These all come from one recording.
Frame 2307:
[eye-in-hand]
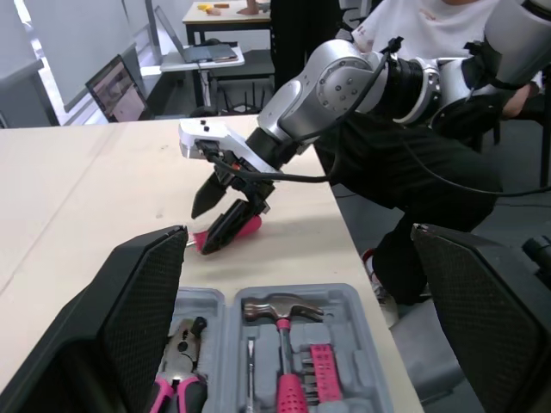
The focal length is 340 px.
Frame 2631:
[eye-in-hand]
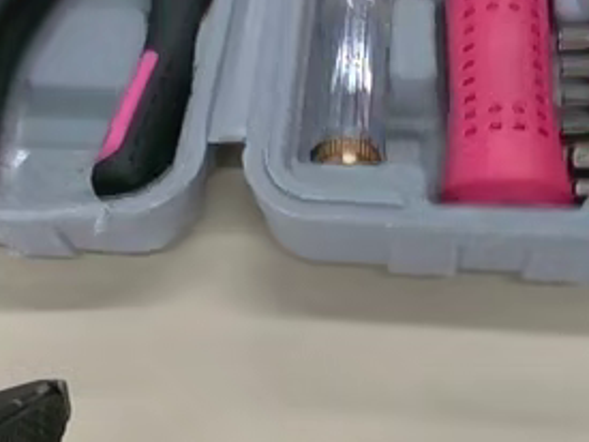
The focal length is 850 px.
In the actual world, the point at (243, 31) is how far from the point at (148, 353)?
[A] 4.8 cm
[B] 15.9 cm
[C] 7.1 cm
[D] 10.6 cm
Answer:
C
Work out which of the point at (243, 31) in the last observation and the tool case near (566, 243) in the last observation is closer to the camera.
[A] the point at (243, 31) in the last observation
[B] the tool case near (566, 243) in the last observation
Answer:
B
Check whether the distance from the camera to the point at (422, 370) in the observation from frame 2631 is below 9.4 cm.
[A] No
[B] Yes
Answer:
A
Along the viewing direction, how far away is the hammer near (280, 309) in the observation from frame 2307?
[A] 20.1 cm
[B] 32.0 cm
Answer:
B
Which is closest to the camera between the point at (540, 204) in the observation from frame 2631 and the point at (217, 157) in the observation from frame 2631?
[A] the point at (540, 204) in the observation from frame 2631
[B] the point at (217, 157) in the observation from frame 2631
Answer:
A
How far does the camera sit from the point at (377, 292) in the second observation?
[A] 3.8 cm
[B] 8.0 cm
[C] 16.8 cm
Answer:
C
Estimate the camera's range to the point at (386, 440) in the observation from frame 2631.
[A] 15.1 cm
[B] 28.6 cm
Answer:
A
